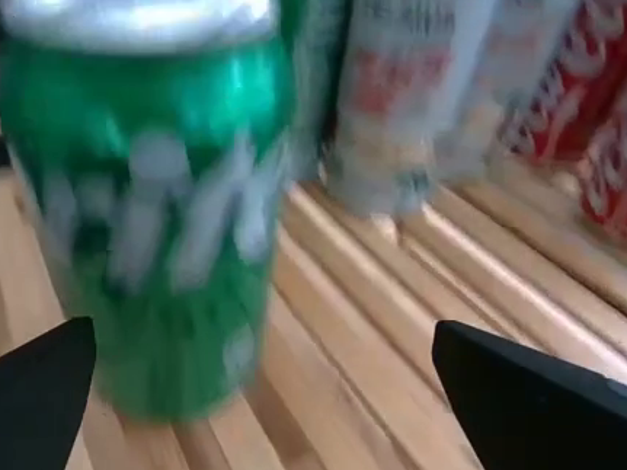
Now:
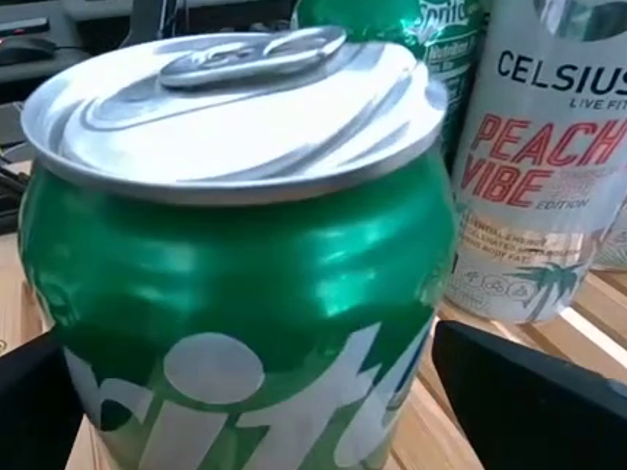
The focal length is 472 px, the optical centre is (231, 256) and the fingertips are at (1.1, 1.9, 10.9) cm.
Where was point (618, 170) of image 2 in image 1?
[445, 91]
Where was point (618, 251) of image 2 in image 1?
[460, 164]
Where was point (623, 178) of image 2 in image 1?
[449, 97]
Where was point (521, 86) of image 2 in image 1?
[379, 24]
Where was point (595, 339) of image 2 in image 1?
[446, 231]
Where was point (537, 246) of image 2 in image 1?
[396, 150]
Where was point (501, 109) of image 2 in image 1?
[366, 43]
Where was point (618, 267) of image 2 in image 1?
[462, 178]
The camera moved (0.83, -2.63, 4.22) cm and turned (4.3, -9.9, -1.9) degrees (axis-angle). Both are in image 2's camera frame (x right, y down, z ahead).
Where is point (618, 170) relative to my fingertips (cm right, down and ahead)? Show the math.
In image 1: (445, 91)
Lens distortion: small
Without the rotation = (445, 91) rotated by (-4.3, 9.9, 1.9) degrees = (551, 124)
Shift in x = 551 - 618 = -67 px
Pixels from centre = 551 - 231 = 320 px
Depth = (focal length · move right - pixels from centre · move ahead) / shift = (472 · 0.83 - 320 · 4.22) / (-67) = (391.76 - 1350.4) / (-67) = -958.64 / (-67) = 14.3 cm
Right of the camera ≈ 11.9 cm
Down from the camera ≈ -2.6 cm
From the fingertips = (right, down, depth) - fingertips = (11.9, -2.6, 14.3) - (1.1, 1.9, 10.9) = (10.8, -4.5, 3.4) cm
Would closing now pinch that exact spot? no
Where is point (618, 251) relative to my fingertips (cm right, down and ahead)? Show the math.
In image 1: (460, 164)
Lens distortion: small
Without the rotation = (460, 164) rotated by (-4.3, 9.9, 1.9) degrees = (570, 202)
Shift in y = 202 - 251 = -49 px
Pixels from centre = 202 - 256 = -54 px
Depth = (focal length · move down - pixels from centre · move ahead) / shift = (472 · (-2.63) - (-54) · 4.22) / (-49) = (-1241.36 - (-227.88)) / (-49) = -1013.48 / (-49) = 20.7 cm
Right of the camera ≈ 17.2 cm
Down from the camera ≈ -0.2 cm
From the fingertips = (right, down, depth) - fingertips = (17.2, -0.2, 20.7) - (1.1, 1.9, 10.9) = (16.1, -2.1, 9.8) cm
Would closing now pinch that exact spot? no
